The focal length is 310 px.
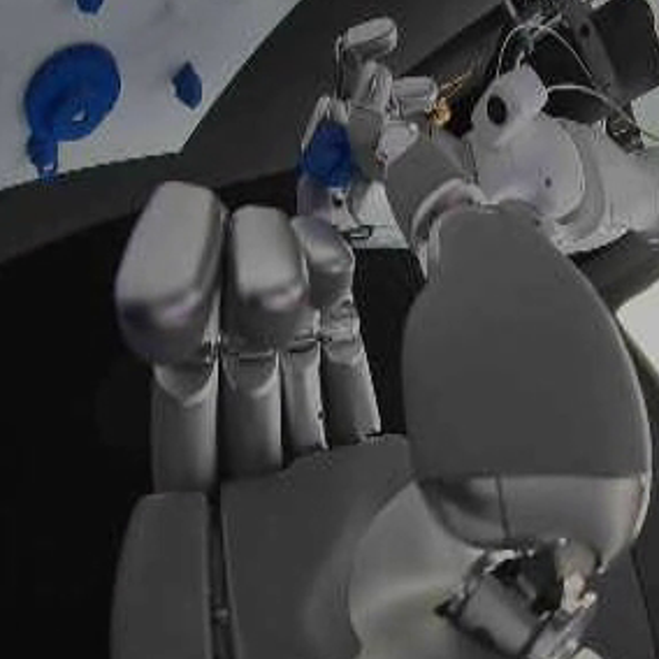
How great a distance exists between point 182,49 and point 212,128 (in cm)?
14.5

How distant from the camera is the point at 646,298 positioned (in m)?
1.54

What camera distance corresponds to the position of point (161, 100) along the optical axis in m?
0.21

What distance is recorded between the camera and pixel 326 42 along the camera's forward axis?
0.28 metres

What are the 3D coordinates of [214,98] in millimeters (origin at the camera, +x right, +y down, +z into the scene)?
(-116, -170, 256)

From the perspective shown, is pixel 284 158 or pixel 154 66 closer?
pixel 154 66

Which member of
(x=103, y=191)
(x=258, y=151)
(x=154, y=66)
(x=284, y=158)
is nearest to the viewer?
(x=154, y=66)

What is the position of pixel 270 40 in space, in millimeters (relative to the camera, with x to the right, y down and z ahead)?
(-60, -201, 226)

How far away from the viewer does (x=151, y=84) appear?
18.3 centimetres

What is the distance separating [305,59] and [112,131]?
0.21 metres

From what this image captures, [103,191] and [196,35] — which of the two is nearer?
[196,35]

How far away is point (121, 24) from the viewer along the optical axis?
0.12 metres

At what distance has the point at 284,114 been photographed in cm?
40.5

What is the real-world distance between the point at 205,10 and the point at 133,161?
0.517 feet

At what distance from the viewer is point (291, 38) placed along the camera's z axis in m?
0.24

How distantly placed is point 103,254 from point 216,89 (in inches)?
19.63

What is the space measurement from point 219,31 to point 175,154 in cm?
15.9

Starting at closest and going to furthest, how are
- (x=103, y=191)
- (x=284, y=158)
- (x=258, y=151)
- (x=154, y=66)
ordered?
(x=154, y=66)
(x=103, y=191)
(x=258, y=151)
(x=284, y=158)

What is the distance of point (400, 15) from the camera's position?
0.30 meters

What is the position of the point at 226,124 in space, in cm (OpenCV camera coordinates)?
(-12.7, -18.6, 32.5)

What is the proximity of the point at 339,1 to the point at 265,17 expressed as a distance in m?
0.08

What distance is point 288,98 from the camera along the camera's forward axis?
1.197 ft

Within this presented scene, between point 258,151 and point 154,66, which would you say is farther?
point 258,151
